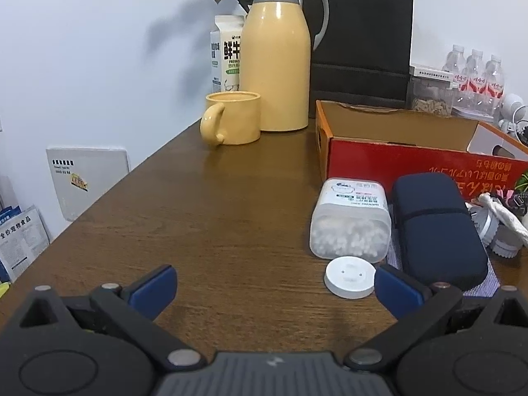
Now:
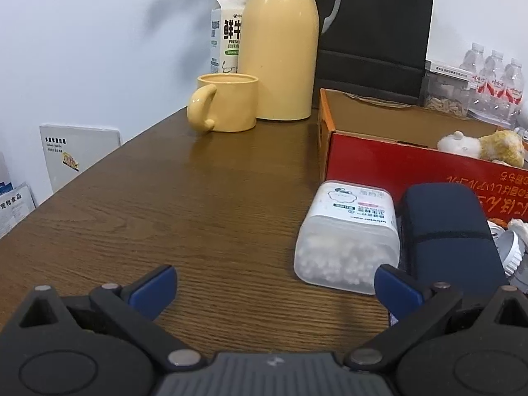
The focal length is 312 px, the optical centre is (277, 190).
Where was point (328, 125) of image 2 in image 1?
[326, 132]
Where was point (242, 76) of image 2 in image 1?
[245, 93]
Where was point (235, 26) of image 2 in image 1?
[234, 47]
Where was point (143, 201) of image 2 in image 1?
[174, 206]
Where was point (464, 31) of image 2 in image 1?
[444, 34]
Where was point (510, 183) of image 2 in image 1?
[486, 169]
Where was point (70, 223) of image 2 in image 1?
[112, 229]
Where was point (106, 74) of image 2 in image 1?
[111, 96]
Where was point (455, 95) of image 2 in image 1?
[440, 95]
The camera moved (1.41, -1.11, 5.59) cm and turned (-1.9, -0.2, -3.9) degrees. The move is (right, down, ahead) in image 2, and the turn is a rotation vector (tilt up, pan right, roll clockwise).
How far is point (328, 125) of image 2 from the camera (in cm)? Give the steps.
Same point in image 1: (326, 132)
Lens distortion: small
With the camera's turn undone = (326, 132) rotated by (1.9, 0.2, 3.9) degrees = (332, 125)
Shift in x = 332 - 328 = 4 px, too small to triangulate
Depth ≈ 27.8 cm
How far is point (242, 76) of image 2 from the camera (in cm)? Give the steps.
Same point in image 1: (245, 93)
Lens distortion: too large to triangulate
Depth ≈ 49.0 cm
